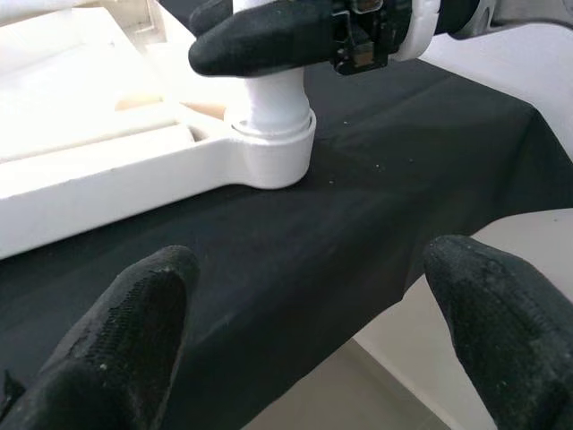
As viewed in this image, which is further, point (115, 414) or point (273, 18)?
point (273, 18)

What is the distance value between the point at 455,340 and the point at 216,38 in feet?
0.412

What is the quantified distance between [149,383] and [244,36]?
0.117 meters

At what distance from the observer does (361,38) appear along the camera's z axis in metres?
0.146

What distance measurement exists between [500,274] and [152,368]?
7.1 centimetres

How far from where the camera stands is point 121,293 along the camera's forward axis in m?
0.076

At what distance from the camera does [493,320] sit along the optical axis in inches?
2.73

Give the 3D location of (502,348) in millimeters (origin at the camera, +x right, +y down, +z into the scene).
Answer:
(40, 25, 67)

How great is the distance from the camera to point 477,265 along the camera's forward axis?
0.077 metres

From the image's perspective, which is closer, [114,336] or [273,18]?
[114,336]

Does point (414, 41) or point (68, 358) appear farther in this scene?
point (414, 41)

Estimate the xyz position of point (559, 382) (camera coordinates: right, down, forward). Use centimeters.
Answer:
(3.8, 2.4, 5.1)

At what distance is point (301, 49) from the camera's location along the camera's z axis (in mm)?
139

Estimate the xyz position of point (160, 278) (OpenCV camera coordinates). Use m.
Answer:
(-0.027, 0.013, 0.077)

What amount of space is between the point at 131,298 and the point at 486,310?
2.76 inches

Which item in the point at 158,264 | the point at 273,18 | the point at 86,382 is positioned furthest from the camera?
the point at 273,18

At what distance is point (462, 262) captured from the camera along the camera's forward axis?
82 mm

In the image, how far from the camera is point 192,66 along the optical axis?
14.7cm

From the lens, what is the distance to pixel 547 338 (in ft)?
0.196

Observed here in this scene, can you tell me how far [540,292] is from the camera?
0.065m

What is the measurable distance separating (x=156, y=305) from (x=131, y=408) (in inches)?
0.73

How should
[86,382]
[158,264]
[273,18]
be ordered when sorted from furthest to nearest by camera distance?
[273,18], [158,264], [86,382]
